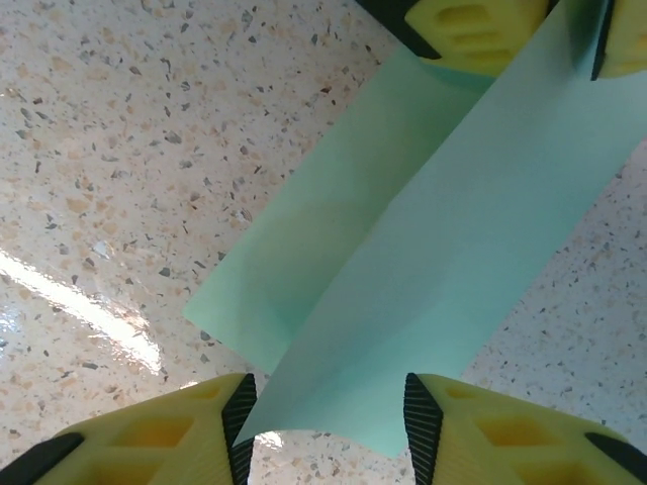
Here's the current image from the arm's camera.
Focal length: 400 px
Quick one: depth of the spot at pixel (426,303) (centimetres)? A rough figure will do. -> Somewhere near 13 centimetres.
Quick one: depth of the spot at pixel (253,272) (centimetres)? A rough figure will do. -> Somewhere near 13 centimetres.
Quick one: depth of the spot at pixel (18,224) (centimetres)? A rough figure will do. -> Somewhere near 11 centimetres.
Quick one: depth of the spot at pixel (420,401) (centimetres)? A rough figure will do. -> Somewhere near 8 centimetres.
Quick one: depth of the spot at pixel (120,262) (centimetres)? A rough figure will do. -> Somewhere near 12 centimetres.
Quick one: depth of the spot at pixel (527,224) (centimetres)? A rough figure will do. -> Somewhere near 14 centimetres.
